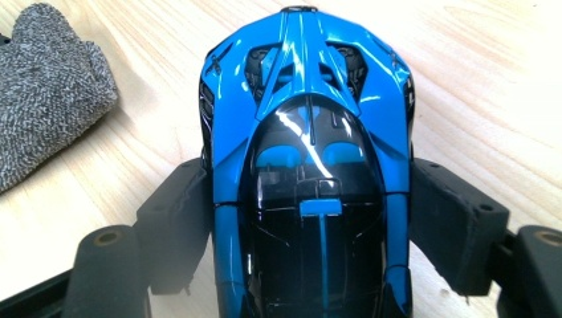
Is the towel @ 47,86 nearer to the camera than the blue toy car @ 308,164, or the other way round?
=> The blue toy car
What's the distance to the wooden table @ 504,100 from the camera position?
=> Around 15.3 cm
At what distance from the camera does pixel 341,41 appear?
=> Around 8.4 cm
How far does pixel 180,182 lie from the point of view of this shot?
=> Around 7.9 cm
Would pixel 339,219 be farther from the viewpoint than pixel 118,54? Write 1 for yes and 0 for no.
=> 0
How far is the blue toy car @ 308,164 to the towel @ 47,86?
=> Around 15.0 cm
So how far away from us is pixel 373,155 in this picture?
=> Around 7.9 cm
